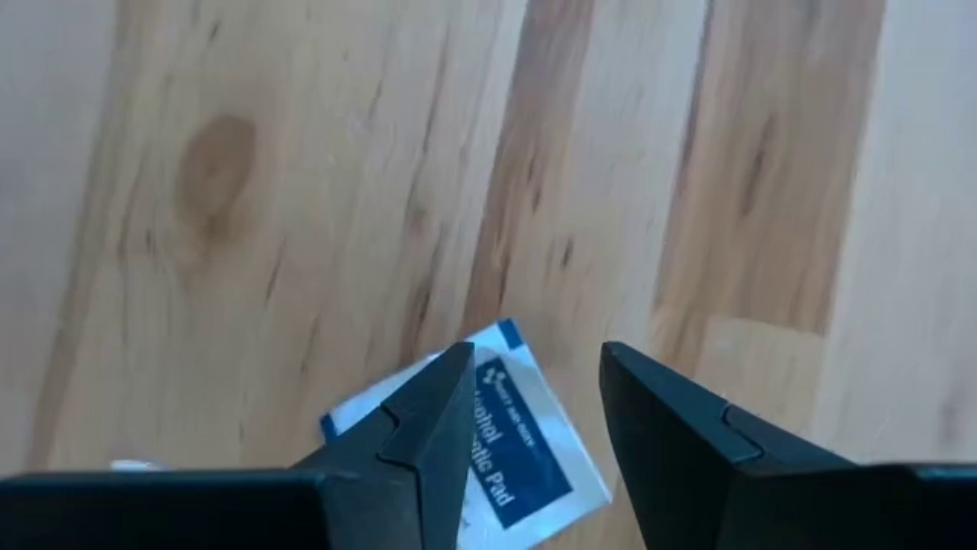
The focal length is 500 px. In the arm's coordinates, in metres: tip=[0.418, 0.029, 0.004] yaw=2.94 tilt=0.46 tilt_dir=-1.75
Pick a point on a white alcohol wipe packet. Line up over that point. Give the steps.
White alcohol wipe packet: pixel (535, 489)
Where the gripper would land: (542, 358)
Offset right in the image ≈ -0.002 m
Offset up in the image ≈ -0.031 m
Image right, in the arm's axes = (cos(yaw), sin(yaw)) = (cos(2.94), sin(2.94)) = (-0.980, 0.200)
Image up, in the arm's axes = (-sin(yaw), cos(yaw)) = (-0.200, -0.980)
Move = offset right × image right + offset up × image up = -0.002 × (-0.980, 0.200) + (-0.031) × (-0.200, -0.980) = (0.008, 0.030) m
Goal = tip + move = (0.418, 0.029) + (0.008, 0.030) = (0.426, 0.059) m
Distance to move = √(0.008² + 0.030²) = 0.031 m
Already lined up (within 0.02 m)? 0.031 ≥ 0.02, so no
